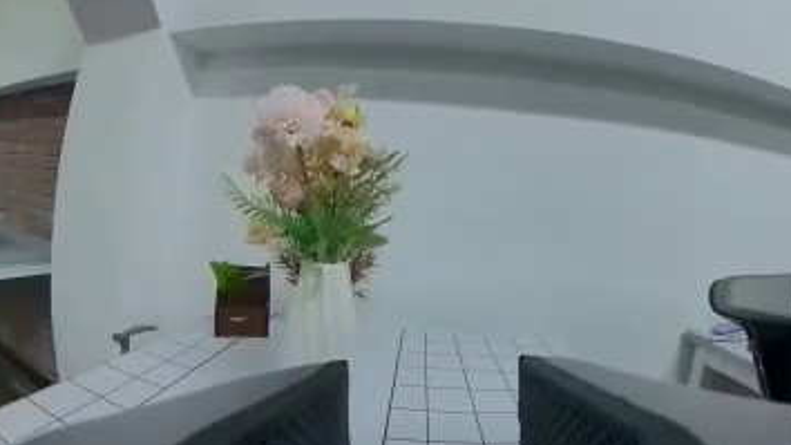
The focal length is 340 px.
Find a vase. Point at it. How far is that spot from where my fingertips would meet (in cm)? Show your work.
Where the fingertips would meet: at (463, 358), depth ≈ 11.0 cm
Vase: at (322, 300), depth ≈ 30.1 cm
Ahead = object depth - fingertip depth = 30.1 - 11.0 = 19.1 cm
Right of the fingertips ≈ -11.9 cm
Down from the fingertips ≈ 3.8 cm
Straight-line distance = √(ahead² + right² + down²) = √(19.1² + (-11.9)² + 3.8²) = 22.8 cm
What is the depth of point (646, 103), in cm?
85.1
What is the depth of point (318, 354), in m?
0.29
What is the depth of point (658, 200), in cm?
83.8
